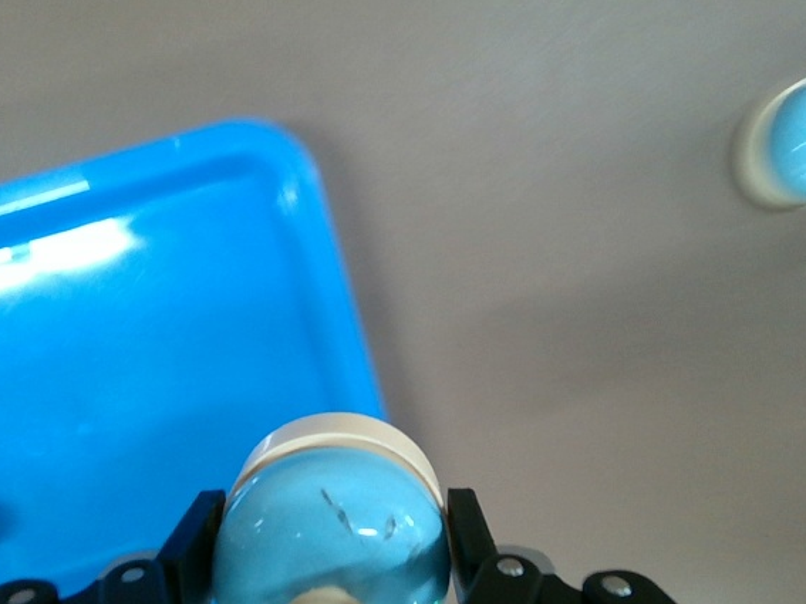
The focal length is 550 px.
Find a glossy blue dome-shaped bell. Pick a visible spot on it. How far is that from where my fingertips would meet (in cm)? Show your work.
Where the fingertips would meet: at (335, 512), depth ≈ 16.4 cm
Glossy blue dome-shaped bell: at (331, 559), depth ≈ 11.6 cm
Ahead = object depth - fingertip depth = 11.6 - 16.4 = -4.8 cm
Right of the fingertips ≈ 0.2 cm
Down from the fingertips ≈ -0.7 cm
Straight-line distance = √(ahead² + right² + down²) = √((-4.8)² + 0.2² + (-0.7)²) = 4.9 cm
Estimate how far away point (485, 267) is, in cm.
29.7
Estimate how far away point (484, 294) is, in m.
0.30
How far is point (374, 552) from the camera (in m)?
0.12
